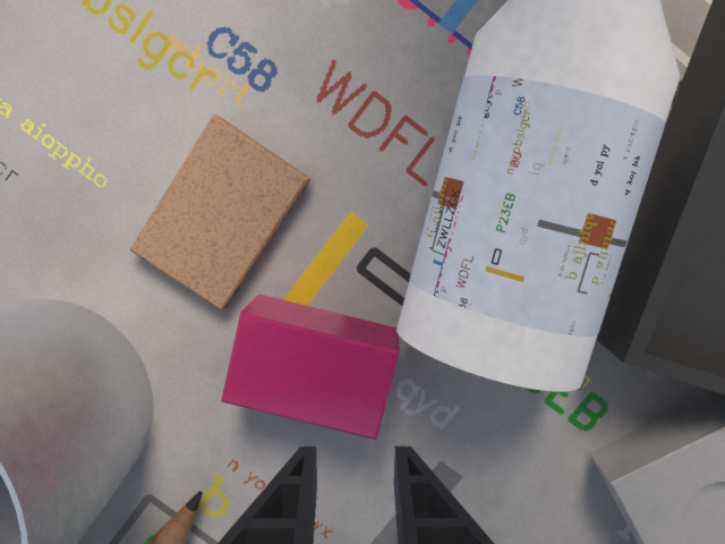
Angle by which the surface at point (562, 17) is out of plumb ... 53 deg
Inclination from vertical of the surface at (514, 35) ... 45 deg
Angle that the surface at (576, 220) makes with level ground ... 12 deg
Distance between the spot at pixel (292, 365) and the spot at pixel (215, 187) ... 2.4 in
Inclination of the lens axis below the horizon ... 81 deg
